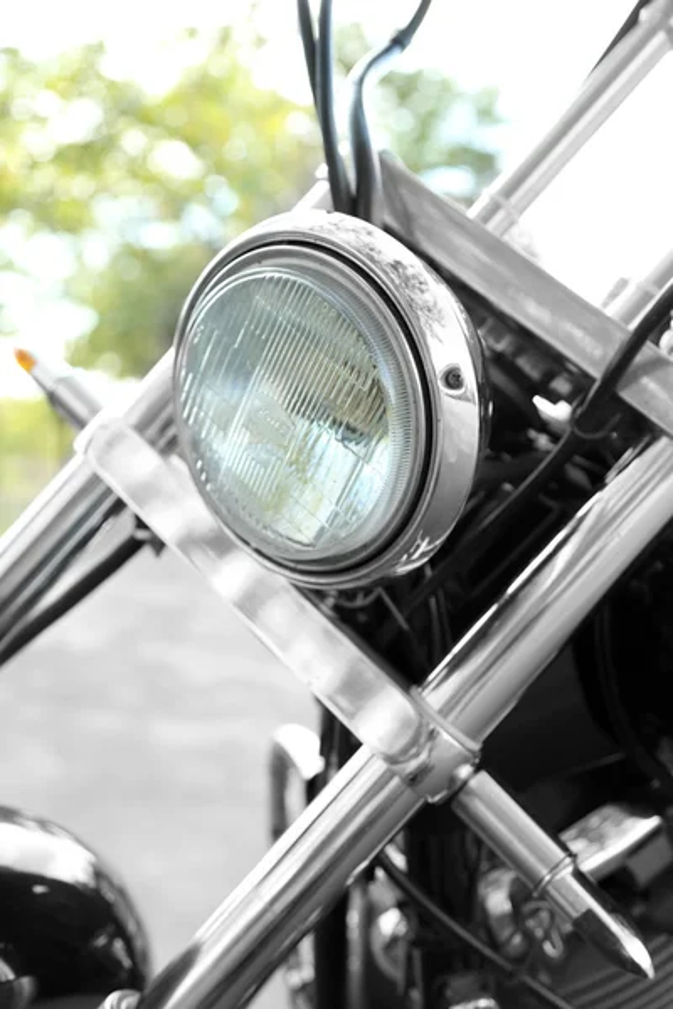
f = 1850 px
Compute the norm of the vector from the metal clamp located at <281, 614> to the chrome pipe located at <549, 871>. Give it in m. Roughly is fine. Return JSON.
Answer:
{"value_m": 0.18}
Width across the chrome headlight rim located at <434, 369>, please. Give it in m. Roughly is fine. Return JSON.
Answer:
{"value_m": 0.16}
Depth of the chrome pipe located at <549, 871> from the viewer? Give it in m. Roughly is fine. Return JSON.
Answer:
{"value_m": 0.88}
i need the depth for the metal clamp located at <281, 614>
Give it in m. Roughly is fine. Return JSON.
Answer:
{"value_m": 0.91}
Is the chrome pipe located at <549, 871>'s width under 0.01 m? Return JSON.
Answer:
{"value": false}
